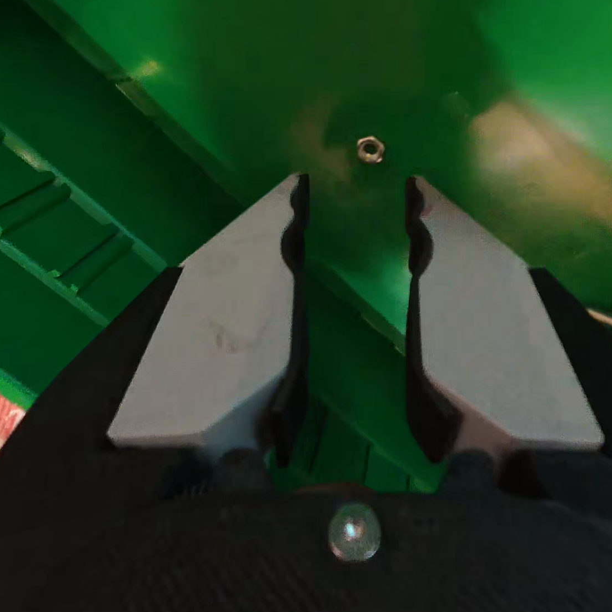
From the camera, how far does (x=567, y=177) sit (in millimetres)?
145

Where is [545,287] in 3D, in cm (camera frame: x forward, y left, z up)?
(8.5, -4.8, 0.4)

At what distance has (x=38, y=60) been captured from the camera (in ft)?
0.497

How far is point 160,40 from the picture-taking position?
0.153 metres

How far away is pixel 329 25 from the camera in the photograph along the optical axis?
13.4cm

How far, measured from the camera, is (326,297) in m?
0.203

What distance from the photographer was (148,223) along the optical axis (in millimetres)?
156

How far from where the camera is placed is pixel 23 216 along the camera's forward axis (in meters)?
0.130

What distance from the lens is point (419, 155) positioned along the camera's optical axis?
0.155 m

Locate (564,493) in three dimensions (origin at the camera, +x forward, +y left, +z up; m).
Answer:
(0.059, -0.033, -0.023)

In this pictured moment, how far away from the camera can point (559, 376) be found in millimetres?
71
